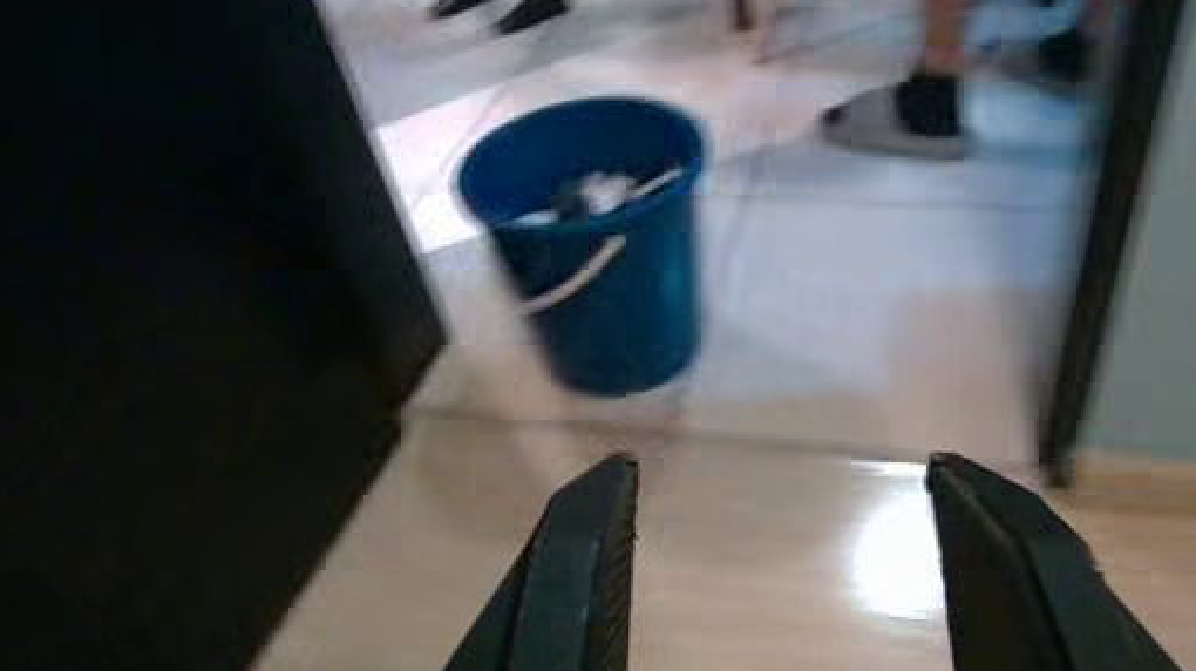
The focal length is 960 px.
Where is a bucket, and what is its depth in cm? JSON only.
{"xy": [589, 240], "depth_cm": 99.0}
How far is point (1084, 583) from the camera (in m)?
0.082
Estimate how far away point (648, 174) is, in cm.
122.0
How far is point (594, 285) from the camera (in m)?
1.052
